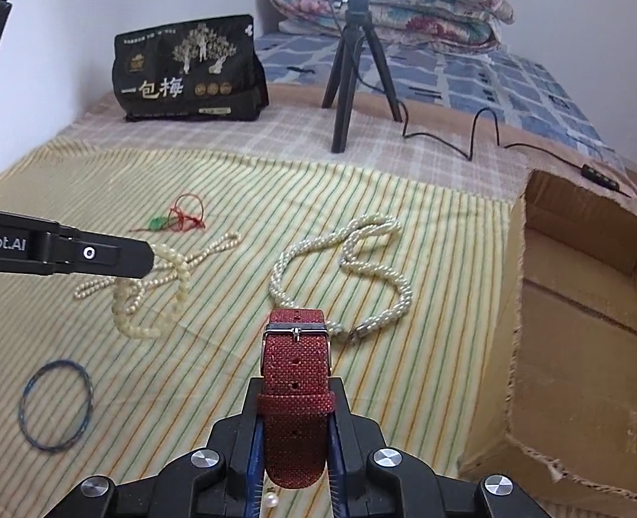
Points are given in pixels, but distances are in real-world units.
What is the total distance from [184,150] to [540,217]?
1.291 feet

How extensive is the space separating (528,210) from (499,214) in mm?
34

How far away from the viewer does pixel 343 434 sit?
0.273 feet

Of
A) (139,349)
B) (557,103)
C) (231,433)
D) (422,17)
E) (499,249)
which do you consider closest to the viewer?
(231,433)

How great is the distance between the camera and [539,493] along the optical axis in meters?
0.139

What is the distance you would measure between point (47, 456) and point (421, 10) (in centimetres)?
124.8

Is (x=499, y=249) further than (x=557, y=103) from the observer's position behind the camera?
No

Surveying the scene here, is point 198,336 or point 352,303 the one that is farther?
point 352,303

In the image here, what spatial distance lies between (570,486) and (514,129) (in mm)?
537

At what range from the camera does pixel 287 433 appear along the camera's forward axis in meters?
0.092

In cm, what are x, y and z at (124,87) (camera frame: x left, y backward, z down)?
(28.9, -45.9, -27.2)

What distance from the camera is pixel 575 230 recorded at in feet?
0.947

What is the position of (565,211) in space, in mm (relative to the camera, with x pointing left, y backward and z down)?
(-234, -286, -51)

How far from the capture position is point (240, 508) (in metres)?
0.061

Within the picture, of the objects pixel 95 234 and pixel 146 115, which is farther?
pixel 146 115

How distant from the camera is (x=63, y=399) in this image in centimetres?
19.0

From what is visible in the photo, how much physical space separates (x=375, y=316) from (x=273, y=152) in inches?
9.71

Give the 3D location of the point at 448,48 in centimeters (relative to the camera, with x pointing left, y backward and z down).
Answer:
(-40.6, -94.6, -65.8)

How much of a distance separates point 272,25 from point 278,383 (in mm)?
1342

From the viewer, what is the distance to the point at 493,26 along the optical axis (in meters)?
0.838

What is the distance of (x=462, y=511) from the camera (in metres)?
0.059

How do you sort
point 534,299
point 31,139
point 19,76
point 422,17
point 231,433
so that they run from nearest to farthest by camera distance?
point 231,433 < point 534,299 < point 19,76 < point 31,139 < point 422,17

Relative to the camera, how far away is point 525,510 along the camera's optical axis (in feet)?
0.171
